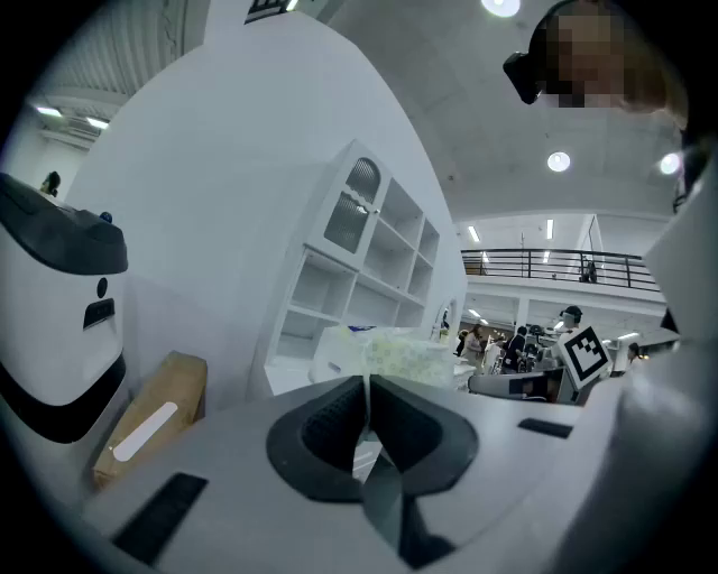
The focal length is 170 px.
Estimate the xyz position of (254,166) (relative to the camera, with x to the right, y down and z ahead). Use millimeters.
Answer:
(-541, -621, 668)

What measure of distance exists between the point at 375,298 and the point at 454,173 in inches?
203.95

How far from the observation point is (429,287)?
4.102 ft

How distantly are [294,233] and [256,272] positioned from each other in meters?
0.273

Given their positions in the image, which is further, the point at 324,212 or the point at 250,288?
the point at 250,288

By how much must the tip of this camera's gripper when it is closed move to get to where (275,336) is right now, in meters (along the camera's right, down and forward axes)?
(-0.336, 0.136, 0.491)

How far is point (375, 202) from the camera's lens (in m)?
0.832

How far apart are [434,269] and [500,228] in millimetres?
5149

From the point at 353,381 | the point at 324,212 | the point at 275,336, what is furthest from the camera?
the point at 324,212

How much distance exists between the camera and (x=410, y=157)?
1.409 meters

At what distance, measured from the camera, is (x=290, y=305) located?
2.084ft

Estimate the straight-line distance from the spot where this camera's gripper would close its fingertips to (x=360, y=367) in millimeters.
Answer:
8

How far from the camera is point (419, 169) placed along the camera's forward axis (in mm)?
1511

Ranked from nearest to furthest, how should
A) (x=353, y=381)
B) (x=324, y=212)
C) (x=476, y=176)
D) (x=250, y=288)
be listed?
(x=353, y=381) → (x=324, y=212) → (x=250, y=288) → (x=476, y=176)

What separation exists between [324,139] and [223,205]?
2.470 feet

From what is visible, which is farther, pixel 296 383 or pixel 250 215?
pixel 250 215

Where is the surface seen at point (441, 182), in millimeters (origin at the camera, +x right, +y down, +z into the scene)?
(2500, -3280, 4437)

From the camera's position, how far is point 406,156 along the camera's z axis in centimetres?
137.4

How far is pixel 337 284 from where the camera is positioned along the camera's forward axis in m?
0.900

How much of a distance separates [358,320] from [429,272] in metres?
0.664

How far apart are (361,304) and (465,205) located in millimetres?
5598

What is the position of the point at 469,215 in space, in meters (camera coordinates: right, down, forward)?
(3.553, -2.364, 4.719)

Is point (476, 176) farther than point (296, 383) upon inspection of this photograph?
Yes

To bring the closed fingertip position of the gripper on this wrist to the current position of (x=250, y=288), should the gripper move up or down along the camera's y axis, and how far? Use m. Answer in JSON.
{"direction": "up", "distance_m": 0.051}

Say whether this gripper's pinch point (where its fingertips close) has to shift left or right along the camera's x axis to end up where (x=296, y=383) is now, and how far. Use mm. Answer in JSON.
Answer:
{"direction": "left", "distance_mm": 236}

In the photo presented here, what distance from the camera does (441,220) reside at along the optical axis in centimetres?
183.5

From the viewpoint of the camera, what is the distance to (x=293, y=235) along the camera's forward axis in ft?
2.686
